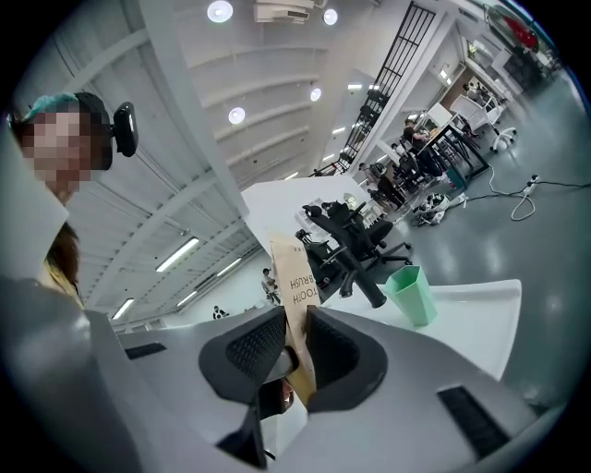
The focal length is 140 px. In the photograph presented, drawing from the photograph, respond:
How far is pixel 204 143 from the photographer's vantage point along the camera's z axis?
123.2 cm

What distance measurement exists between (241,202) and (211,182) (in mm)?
886

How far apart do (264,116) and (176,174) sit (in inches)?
201.72

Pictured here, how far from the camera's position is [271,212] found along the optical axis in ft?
12.262

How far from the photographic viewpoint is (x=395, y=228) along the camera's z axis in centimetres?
228.1

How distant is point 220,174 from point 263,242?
1.857 meters

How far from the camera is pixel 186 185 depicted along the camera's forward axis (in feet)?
5.661

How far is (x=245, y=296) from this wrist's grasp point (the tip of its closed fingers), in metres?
6.077

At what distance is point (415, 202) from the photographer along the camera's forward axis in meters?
2.639

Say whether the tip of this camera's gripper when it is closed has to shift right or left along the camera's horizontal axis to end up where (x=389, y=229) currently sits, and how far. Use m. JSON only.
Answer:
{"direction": "right", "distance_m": 0.890}

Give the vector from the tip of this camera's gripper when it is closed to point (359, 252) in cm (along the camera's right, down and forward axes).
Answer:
(64.8, 9.9, 126.0)

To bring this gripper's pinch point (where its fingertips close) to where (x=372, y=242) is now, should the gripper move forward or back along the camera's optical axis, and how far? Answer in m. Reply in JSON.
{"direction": "forward", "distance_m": 1.134}

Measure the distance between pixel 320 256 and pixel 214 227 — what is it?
263.4 cm

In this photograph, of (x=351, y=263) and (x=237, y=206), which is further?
(x=237, y=206)

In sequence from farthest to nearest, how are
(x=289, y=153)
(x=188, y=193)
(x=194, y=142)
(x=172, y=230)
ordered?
1. (x=289, y=153)
2. (x=172, y=230)
3. (x=188, y=193)
4. (x=194, y=142)

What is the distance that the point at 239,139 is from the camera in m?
4.804

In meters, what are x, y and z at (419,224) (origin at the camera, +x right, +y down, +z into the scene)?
(1.690, -0.180, 1.567)

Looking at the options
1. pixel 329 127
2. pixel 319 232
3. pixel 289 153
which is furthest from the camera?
pixel 289 153

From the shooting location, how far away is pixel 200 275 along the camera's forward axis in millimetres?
4718

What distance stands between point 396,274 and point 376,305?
0.144 m

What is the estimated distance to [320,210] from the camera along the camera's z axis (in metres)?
1.730

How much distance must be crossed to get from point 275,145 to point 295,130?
4.531 feet

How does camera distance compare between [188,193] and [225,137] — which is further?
[225,137]

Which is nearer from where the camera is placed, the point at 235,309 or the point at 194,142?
the point at 194,142

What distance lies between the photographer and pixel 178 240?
8.064ft

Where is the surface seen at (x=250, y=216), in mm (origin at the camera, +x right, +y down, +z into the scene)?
(-1179, -540, 3412)

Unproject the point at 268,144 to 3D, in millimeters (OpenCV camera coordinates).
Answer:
(-1355, -4351, 5735)
